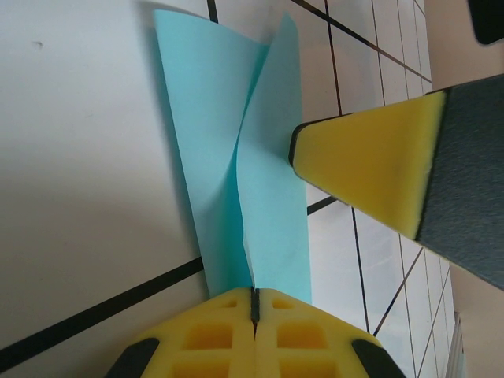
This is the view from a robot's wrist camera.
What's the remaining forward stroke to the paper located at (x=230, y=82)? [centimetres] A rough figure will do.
The paper located at (x=230, y=82): 4 centimetres.
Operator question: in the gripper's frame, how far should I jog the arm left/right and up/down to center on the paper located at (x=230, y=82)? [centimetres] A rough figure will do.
It's 1 centimetre to the left and 6 centimetres up.
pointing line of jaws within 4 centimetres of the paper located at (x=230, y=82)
no
